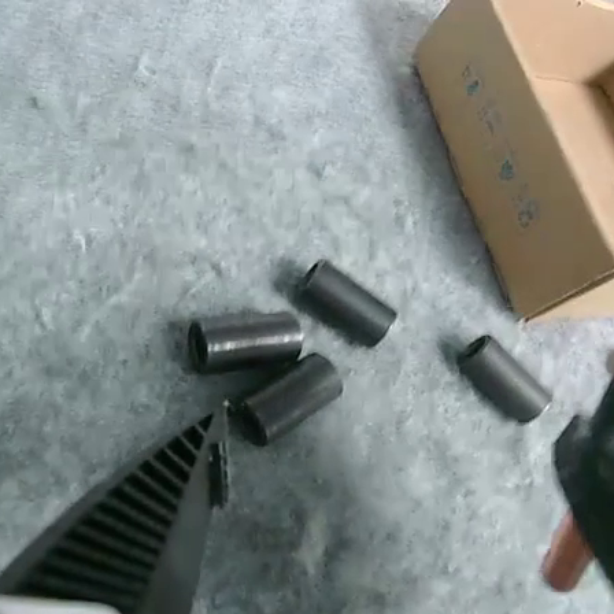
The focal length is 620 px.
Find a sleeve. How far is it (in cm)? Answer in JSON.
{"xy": [246, 343], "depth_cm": 19.6}
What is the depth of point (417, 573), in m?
0.202
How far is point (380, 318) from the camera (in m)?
0.220
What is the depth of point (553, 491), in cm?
23.8
